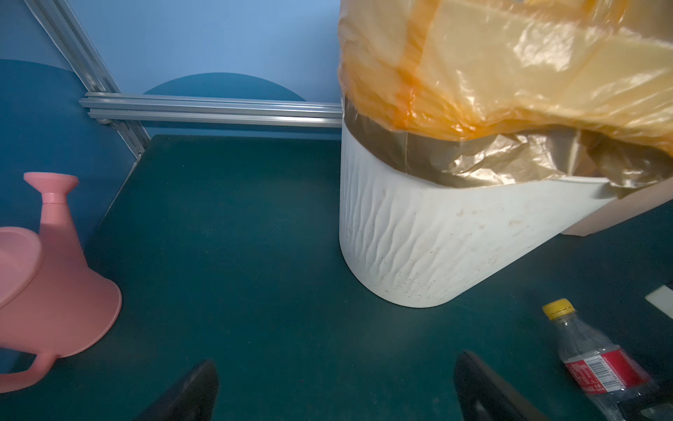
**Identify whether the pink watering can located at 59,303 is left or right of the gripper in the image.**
left

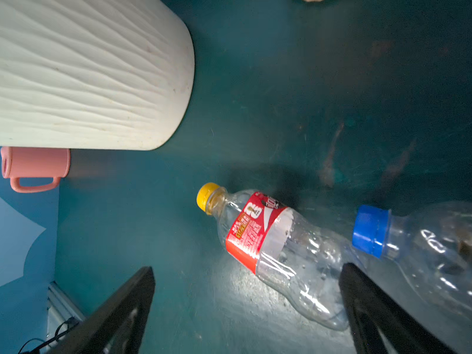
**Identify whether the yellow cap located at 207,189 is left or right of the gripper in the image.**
left

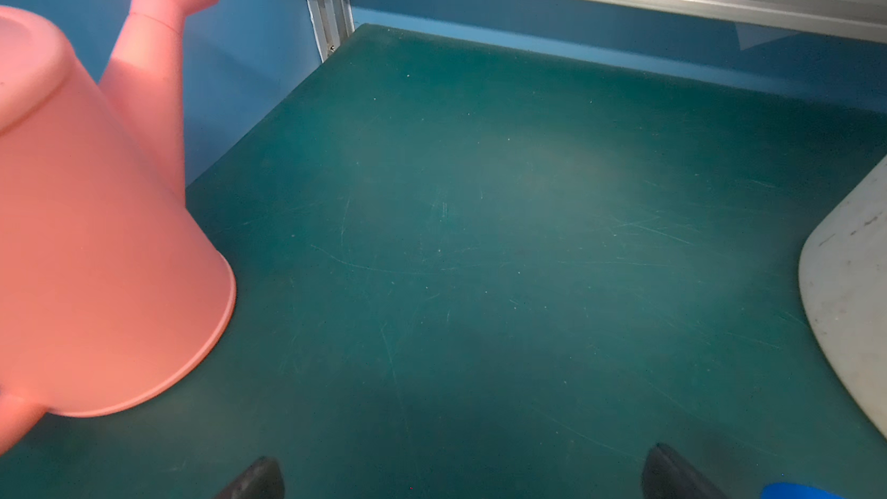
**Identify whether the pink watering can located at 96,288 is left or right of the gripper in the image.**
left

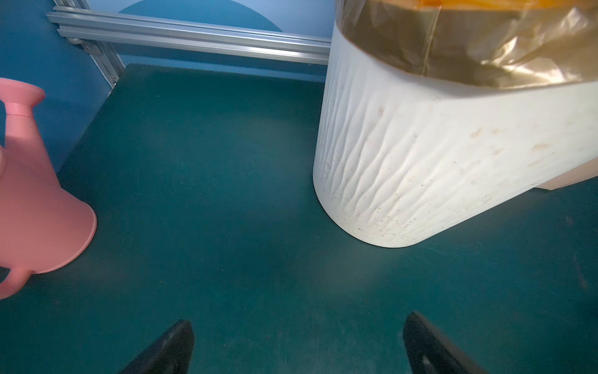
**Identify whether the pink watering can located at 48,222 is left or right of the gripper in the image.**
left

